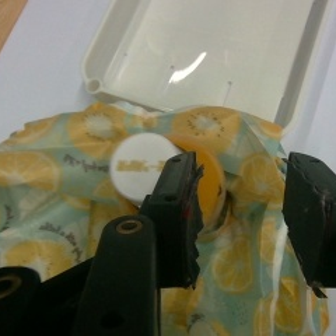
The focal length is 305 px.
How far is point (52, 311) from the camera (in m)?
0.06
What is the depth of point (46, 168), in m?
0.20
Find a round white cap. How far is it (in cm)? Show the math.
Pixel: (146, 168)
Endpoints: (117, 191), (160, 134)
Apparent size = √((160 - 117)² + (191 - 134)²) = 71 px
Actual size ≈ 4.1 cm
Distance from the camera = focal length · actual size / apparent size = 305 · 4.1 / 71 = 17.6 cm
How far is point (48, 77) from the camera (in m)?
0.33
